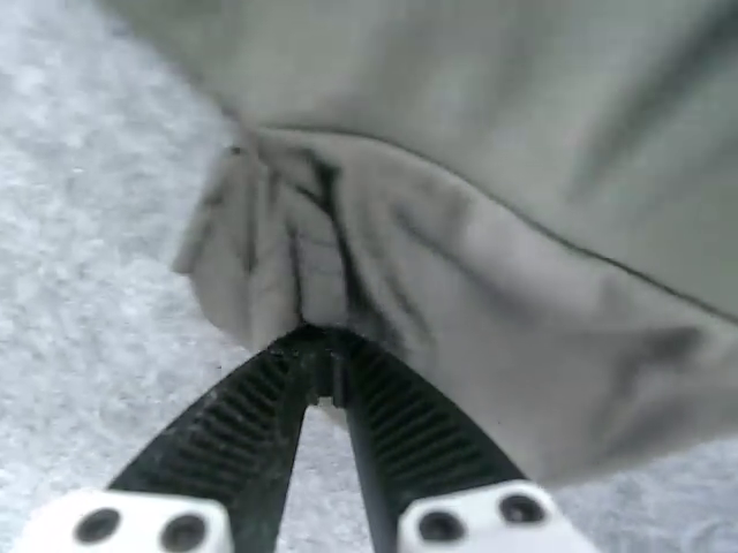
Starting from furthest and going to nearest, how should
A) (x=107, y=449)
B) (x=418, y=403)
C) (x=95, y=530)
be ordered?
(x=107, y=449), (x=418, y=403), (x=95, y=530)

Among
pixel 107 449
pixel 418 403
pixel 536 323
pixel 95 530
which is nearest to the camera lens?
pixel 95 530

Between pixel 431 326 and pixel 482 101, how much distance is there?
60 mm

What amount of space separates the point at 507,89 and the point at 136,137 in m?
0.087

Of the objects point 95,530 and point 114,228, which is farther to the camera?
point 114,228

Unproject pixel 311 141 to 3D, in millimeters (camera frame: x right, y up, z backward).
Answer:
(-12, 30, -120)

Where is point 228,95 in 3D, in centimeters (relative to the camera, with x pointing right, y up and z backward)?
(-3.0, 4.0, -11.7)

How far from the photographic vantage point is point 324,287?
5.52 inches

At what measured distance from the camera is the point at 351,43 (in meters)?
0.109

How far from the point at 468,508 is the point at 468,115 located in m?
0.080

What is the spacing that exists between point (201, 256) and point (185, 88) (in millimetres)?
44

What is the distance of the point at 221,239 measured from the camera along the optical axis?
0.453 feet

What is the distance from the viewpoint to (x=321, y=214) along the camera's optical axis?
0.429 feet

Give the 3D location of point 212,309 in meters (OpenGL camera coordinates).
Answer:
(-0.043, -0.010, -0.150)

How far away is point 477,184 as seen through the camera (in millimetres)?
123

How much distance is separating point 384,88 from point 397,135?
11mm

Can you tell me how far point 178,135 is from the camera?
126mm

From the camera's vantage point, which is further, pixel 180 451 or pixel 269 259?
pixel 269 259

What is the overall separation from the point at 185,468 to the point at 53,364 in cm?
11.1

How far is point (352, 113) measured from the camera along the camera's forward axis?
0.117 meters

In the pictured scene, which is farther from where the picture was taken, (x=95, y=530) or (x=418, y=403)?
(x=418, y=403)

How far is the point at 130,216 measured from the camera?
14.0 cm

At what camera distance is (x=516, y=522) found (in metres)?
0.077
